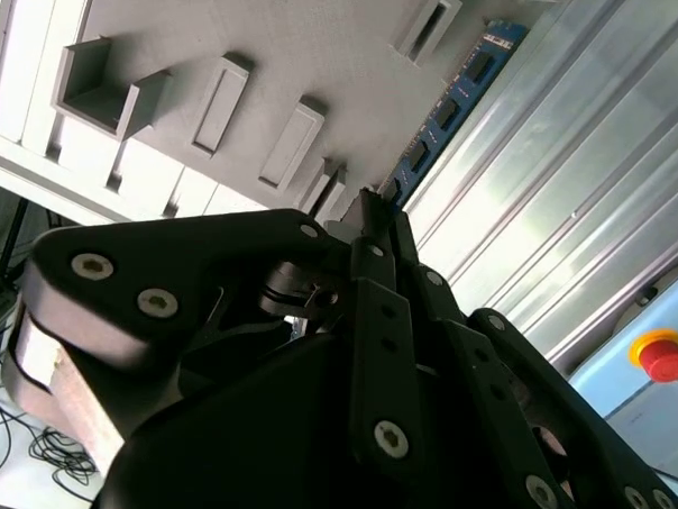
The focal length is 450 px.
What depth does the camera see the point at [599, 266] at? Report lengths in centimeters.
About 32 cm.
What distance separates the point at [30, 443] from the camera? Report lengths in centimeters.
It's about 156 cm away.
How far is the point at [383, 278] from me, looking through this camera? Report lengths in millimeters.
I'd estimate 115 mm.
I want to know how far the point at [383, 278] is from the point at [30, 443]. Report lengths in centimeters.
Roughly 192 cm.
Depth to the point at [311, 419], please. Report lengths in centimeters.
It's roughly 7 cm from the lens.
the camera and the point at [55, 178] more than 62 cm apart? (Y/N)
N
